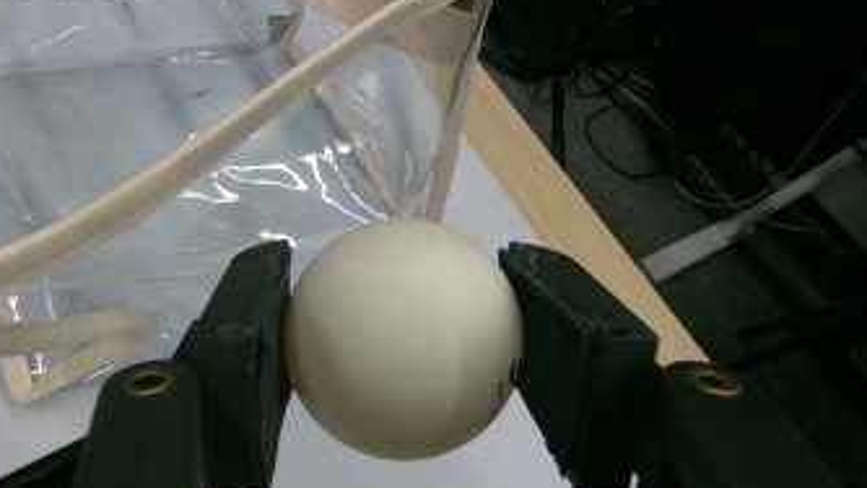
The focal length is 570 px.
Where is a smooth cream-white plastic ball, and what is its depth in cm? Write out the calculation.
Pixel: (403, 315)
Edges: (403, 221), (403, 458)
Span in pixels = 458 - 221 = 237 px
True span ≈ 3.7 cm
Depth = focal length · true span / span in pixels = 570 · 3.7 / 237 = 8.9 cm
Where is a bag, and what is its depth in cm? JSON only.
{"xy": [120, 112], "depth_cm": 35.6}
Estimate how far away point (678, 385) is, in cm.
6.7
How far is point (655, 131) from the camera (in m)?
1.624
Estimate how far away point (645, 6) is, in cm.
164.6
